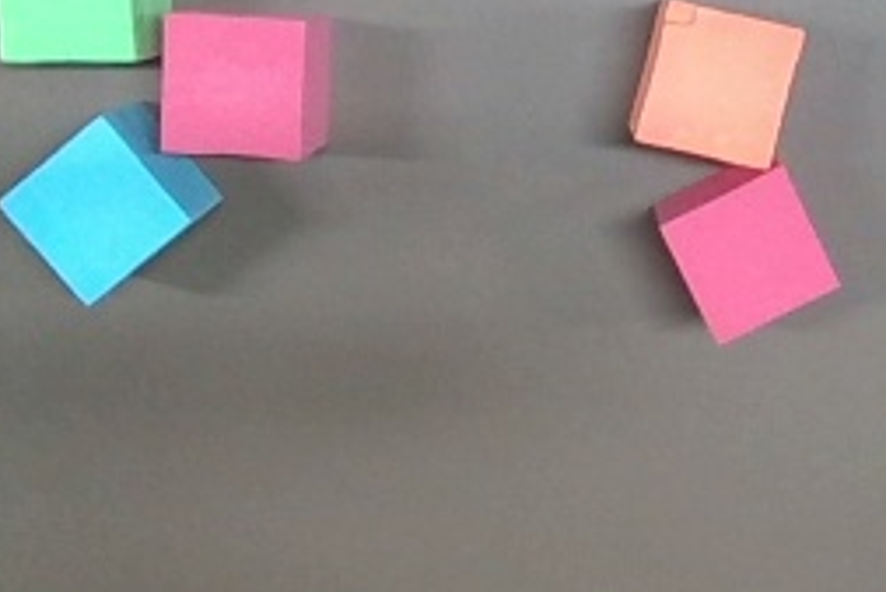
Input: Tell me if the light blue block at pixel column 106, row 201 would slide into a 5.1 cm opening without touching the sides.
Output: No.
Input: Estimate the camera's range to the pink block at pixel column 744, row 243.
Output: ~58.6 cm.
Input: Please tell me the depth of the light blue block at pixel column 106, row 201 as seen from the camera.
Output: ~58.0 cm.
